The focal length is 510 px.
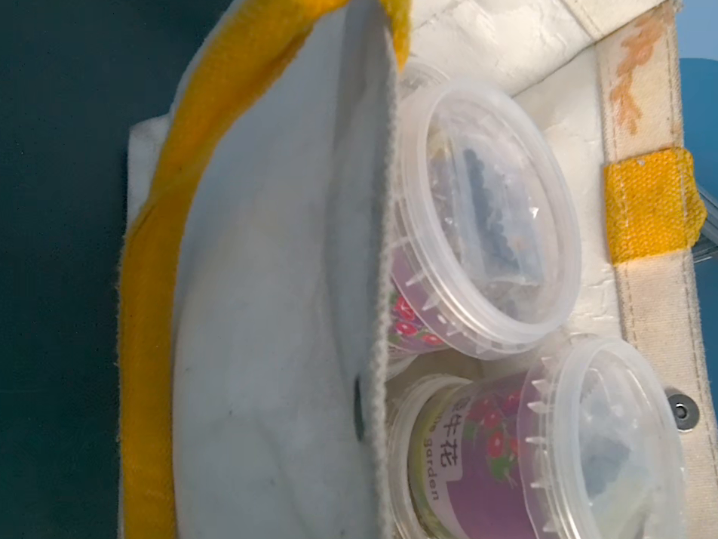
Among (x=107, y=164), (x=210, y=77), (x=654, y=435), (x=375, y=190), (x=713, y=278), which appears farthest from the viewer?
(x=713, y=278)

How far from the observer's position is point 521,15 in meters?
0.183

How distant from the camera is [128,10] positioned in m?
0.315

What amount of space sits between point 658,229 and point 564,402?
0.098m

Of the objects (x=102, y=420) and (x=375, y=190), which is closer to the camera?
(x=375, y=190)

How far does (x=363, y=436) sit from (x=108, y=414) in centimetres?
22.2

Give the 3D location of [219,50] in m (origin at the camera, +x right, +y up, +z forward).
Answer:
(-0.028, 0.041, 0.106)

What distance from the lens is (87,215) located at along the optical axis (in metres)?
0.276

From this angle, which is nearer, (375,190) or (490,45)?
(375,190)

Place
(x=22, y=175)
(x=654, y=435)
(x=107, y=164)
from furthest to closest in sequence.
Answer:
1. (x=107, y=164)
2. (x=22, y=175)
3. (x=654, y=435)

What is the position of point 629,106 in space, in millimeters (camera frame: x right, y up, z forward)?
(103, 58, 187)

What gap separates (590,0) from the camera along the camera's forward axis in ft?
0.582

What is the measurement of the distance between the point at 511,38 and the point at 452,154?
0.254 ft

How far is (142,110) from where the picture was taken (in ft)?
1.003

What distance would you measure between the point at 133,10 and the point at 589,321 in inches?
12.01

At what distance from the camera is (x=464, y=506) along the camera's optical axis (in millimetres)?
142

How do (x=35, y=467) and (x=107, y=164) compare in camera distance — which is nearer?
(x=35, y=467)

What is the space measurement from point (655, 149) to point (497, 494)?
0.442ft

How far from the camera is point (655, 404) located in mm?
145

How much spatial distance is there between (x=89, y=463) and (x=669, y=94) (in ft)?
0.957

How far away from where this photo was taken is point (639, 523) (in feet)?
0.437

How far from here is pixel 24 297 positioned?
251mm

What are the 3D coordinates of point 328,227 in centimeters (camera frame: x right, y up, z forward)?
(-0.5, 0.7, 9.0)
